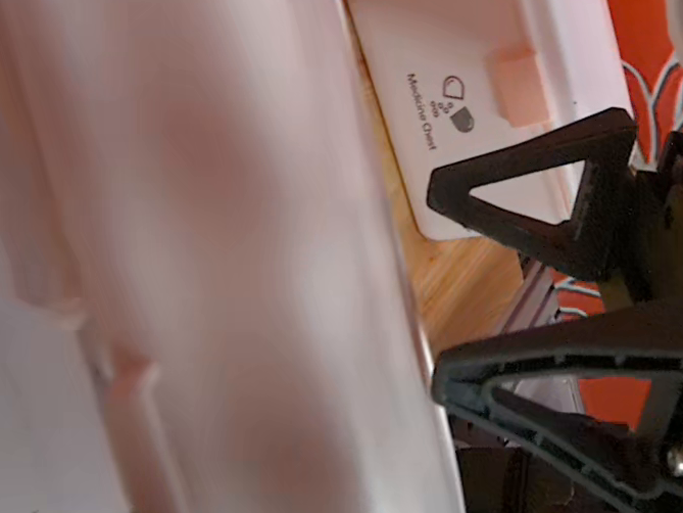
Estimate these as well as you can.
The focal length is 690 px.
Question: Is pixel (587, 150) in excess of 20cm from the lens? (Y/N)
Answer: Y

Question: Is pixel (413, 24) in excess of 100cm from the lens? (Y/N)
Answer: N

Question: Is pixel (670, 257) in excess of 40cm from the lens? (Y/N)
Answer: N

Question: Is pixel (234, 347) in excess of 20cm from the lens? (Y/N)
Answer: N

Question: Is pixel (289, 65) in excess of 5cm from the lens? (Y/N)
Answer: Y

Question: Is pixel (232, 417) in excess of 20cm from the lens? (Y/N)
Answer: N

